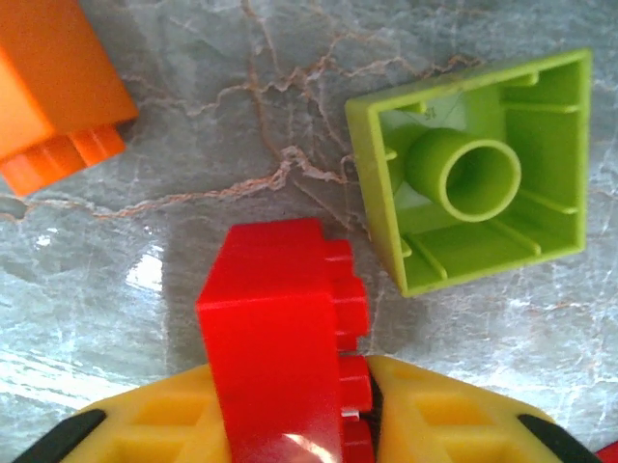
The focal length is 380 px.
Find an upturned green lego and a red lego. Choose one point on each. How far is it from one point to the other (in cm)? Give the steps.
Upturned green lego: pixel (473, 173), depth ~ 6.9 cm
Red lego: pixel (279, 318), depth ~ 5.4 cm
Difference in the image plane ~ 4.2 cm
Depth difference = 6.9 - 5.4 = 1.5 cm
Straight-line distance = sqrt(difference in the image plane**2 + depth difference**2) = sqrt(4.2**2 + 1.5**2) = 4.5 cm
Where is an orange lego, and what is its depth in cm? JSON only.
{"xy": [53, 88], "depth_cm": 4.6}
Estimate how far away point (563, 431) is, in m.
0.058
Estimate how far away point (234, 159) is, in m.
0.076
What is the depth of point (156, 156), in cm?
7.5
